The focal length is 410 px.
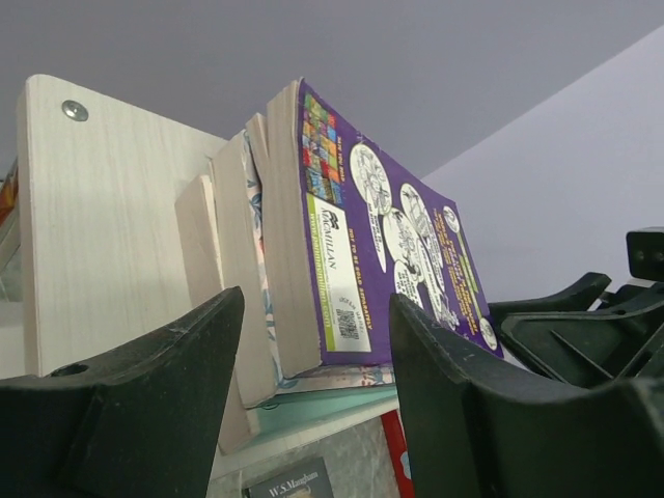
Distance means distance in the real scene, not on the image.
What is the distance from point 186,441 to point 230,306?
0.047 metres

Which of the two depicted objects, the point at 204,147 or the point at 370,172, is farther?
the point at 204,147

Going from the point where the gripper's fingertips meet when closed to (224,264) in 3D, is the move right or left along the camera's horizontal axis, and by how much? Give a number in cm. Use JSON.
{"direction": "left", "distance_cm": 4.3}

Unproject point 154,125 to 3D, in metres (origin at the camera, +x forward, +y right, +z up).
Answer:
(0.232, -0.101, 0.073)

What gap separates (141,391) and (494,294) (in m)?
0.818

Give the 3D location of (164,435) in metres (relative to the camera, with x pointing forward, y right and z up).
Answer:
(0.082, -0.034, -0.037)

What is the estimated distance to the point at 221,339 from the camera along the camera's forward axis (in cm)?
12.3

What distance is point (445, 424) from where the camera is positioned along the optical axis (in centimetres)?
7.6

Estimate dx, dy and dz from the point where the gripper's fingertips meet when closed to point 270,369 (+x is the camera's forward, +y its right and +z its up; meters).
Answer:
(0.007, -0.017, -0.028)

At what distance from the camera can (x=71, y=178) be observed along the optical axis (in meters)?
0.179

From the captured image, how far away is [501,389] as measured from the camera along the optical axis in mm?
64

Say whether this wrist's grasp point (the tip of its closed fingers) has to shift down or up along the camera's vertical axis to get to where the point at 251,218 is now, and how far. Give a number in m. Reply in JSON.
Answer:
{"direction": "up", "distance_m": 0.032}

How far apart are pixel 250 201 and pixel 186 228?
0.144ft

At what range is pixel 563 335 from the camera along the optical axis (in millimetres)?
274

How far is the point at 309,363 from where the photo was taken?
5.85 inches

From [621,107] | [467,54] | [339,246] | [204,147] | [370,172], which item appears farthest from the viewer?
[621,107]

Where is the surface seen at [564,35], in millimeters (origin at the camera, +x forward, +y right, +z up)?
(598, 349, 321)

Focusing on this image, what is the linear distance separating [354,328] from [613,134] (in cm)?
74.7

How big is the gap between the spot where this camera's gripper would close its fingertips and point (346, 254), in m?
0.039

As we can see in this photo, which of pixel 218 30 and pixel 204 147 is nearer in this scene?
pixel 204 147

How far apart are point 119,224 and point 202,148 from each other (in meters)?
0.087

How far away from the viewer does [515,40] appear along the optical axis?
1.878ft

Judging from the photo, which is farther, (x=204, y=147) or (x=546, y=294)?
(x=546, y=294)

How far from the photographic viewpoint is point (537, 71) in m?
0.660

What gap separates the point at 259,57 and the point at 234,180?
31.8 centimetres

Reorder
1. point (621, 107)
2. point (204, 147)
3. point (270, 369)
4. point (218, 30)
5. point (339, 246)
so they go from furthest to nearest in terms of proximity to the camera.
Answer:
point (621, 107), point (218, 30), point (204, 147), point (339, 246), point (270, 369)

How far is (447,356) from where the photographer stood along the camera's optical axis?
0.285ft
